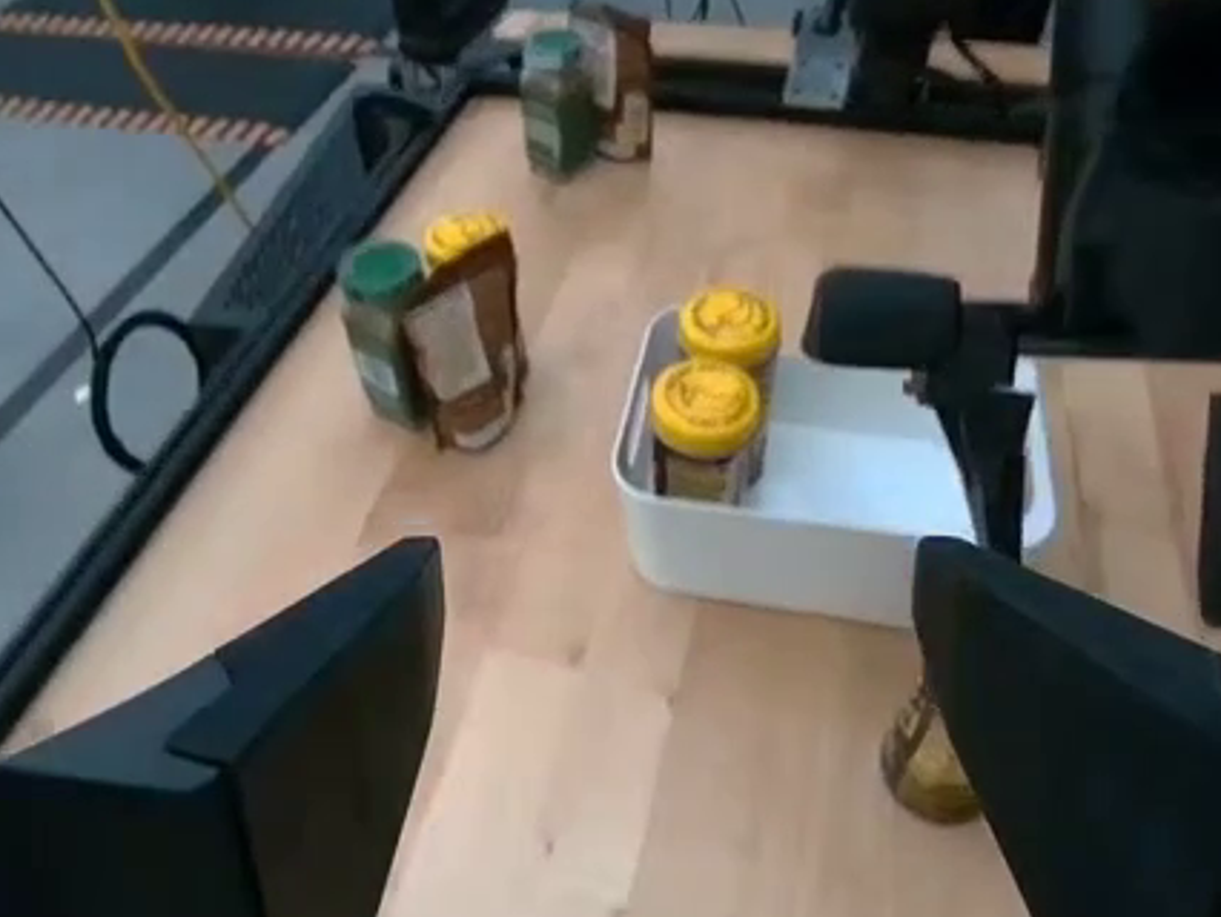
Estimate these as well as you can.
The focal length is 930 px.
> From the point of view of a person staring straight into this camera, is the green-lidded jar @ [382, 267] toward their right or left?
right
> When the yellow-lidded spice jar @ [706, 394] and the green-lidded jar @ [382, 267] are slid together sideways, which edge of the yellow-lidded spice jar @ [706, 394] makes contact, right or left?
left
> To centre the white tray @ [801, 551] in a zoomed-in view, which direction should the image itself be dragged, right or left?
left
> Counting pixel columns from the left edge, does the white tray @ [801, 551] come before the middle column?
no
